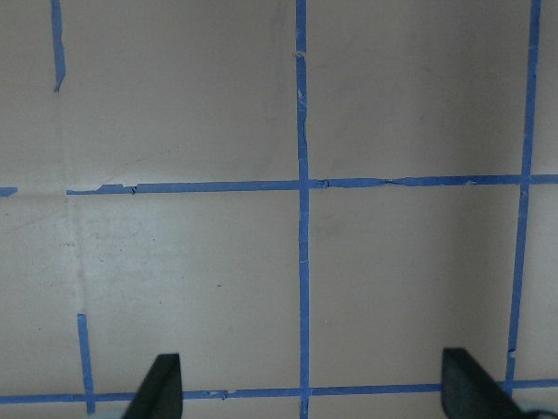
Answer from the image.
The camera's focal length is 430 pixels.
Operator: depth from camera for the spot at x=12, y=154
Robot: Around 43.4 cm.
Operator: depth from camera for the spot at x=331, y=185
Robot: Around 45.0 cm.
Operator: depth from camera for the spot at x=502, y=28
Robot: Around 42.6 cm.
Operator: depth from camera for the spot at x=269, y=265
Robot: Around 46.4 cm.
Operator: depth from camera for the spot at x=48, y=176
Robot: Around 43.9 cm.
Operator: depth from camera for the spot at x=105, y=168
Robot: Around 44.0 cm.
